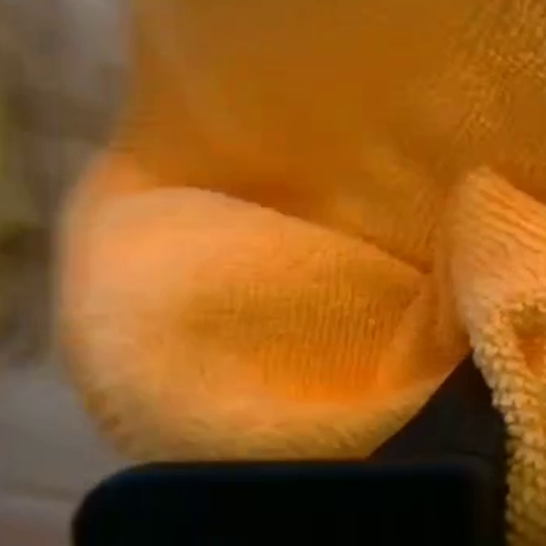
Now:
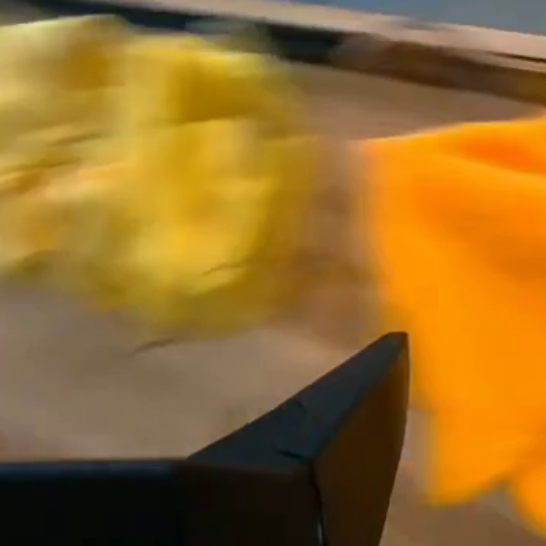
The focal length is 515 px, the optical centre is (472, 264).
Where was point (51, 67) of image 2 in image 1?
out of view
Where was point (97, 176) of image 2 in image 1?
out of view
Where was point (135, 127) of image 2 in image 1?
out of view
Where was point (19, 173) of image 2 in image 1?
out of view
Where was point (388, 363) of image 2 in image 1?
on the gripper
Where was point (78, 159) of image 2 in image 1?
out of view
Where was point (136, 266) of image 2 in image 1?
out of view
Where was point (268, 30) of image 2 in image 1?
out of view
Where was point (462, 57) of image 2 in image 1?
out of view
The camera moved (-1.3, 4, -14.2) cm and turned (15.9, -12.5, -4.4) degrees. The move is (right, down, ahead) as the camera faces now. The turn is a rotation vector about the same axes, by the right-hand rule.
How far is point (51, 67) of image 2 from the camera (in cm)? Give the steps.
Same point in image 1: out of view, so can't triangulate
Depth ≈ 28.6 cm
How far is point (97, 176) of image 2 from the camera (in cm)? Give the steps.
Same point in image 1: out of view, so can't triangulate
Depth ≈ 24.6 cm
